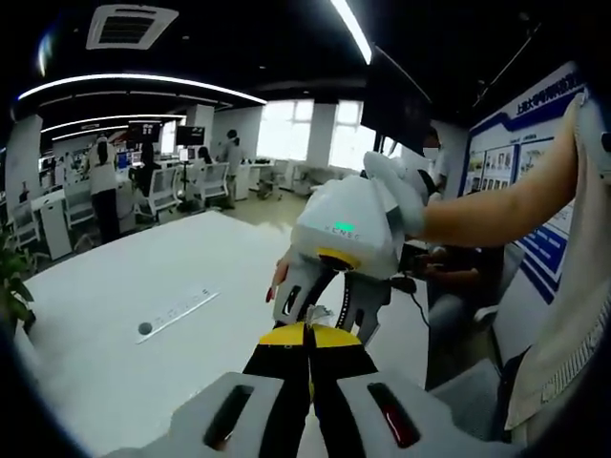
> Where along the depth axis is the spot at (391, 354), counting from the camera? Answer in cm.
38.0 cm
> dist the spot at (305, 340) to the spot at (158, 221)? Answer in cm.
301.5 cm
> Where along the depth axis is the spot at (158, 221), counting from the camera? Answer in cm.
225.7 cm
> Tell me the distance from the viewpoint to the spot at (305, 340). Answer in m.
0.092 m
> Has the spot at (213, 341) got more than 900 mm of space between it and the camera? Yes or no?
no
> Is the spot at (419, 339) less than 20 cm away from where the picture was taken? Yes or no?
no
